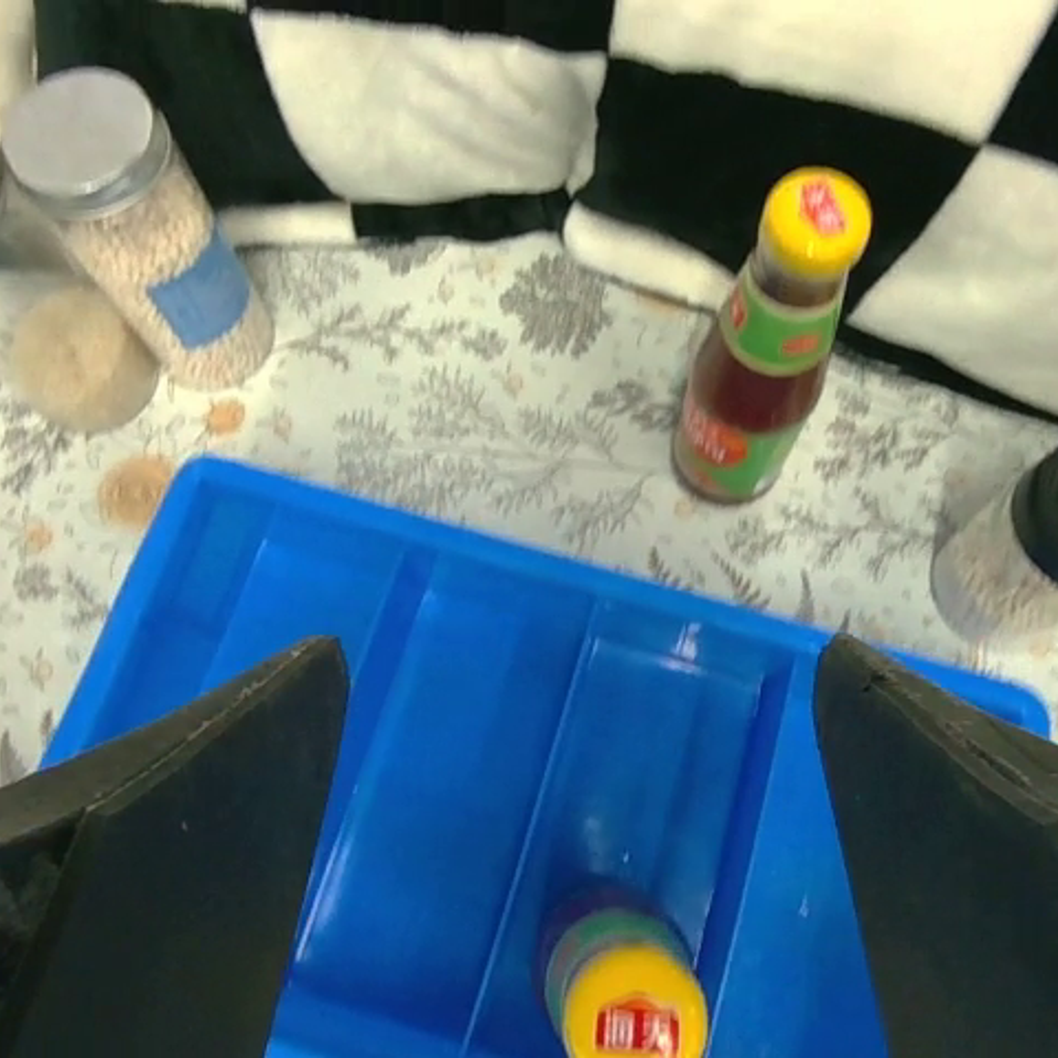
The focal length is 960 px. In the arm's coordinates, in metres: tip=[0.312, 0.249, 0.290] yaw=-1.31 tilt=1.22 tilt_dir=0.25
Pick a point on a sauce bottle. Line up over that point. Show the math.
Sauce bottle: pixel (627, 1003)
Where the gripper would land: (577, 801)
Offset right in the picture ~ 0.011 m
Offset up in the picture ~ -0.059 m
Picture right, in the arm's axes = (cos(yaw), sin(yaw)) = (cos(-1.31), sin(-1.31)) = (0.258, -0.966)
Picture up, in the arm's axes = (-sin(yaw), cos(yaw)) = (0.966, 0.258)
Move = offset right * picture right + offset up * picture up = 0.011 * (0.258, -0.966) + (-0.059) * (0.966, 0.258) = (-0.054, -0.026) m
Goal = tip + move = (0.312, 0.249) + (-0.054, -0.026) = (0.258, 0.223) m
Distance to move = sqrt((-0.054)**2 + (-0.026)**2) = 0.060 m
Already lined up (within 0.02 m)? 0.060 >= 0.02, so no
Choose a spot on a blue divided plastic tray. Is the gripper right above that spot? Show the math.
Blue divided plastic tray: pixel (580, 743)
Where the gripper would land: (577, 801)
Offset right in the picture ~ 0.001 m
Offset up in the picture ~ 0.024 m
Picture right, in the arm's axes = (cos(yaw), sin(yaw)) = (cos(-1.31), sin(-1.31)) = (0.258, -0.966)
Picture up, in the arm's axes = (-sin(yaw), cos(yaw)) = (0.966, 0.258)
Move = offset right * picture right + offset up * picture up = 0.001 * (0.258, -0.966) + 0.024 * (0.966, 0.258) = (0.023, 0.005) m
Goal = tip + move = (0.312, 0.249) + (0.023, 0.005) = (0.335, 0.254) m
Distance to move = sqrt(0.023**2 + 0.005**2) = 0.024 m
Lined up (within 0.02 m)? 0.024 >= 0.02, so no
